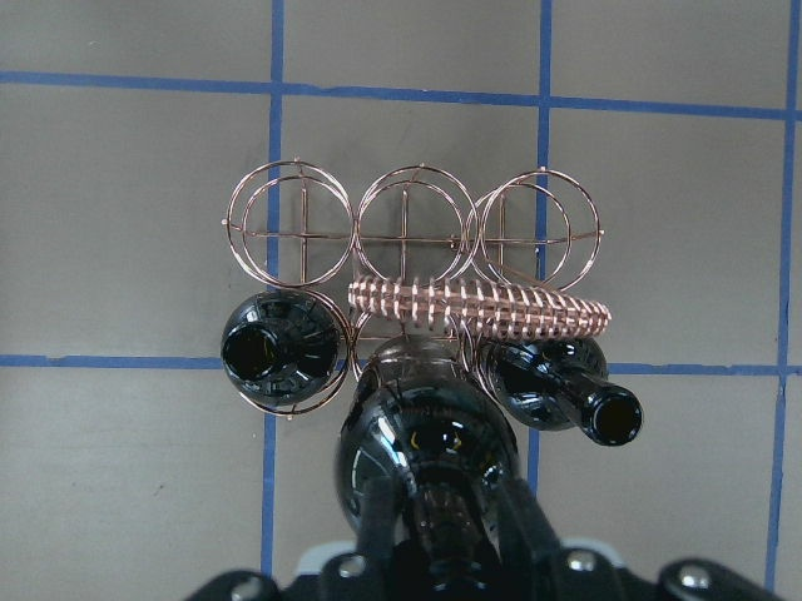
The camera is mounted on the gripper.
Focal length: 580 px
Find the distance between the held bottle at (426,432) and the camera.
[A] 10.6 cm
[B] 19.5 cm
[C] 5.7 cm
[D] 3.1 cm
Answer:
[B]
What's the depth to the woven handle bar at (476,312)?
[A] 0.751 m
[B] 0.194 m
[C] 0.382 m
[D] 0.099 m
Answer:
[B]
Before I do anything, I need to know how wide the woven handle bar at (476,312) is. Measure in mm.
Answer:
19 mm
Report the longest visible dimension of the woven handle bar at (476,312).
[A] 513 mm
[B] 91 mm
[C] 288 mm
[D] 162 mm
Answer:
[B]
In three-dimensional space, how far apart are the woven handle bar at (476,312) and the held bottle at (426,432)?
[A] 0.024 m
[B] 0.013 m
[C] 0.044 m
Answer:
[C]
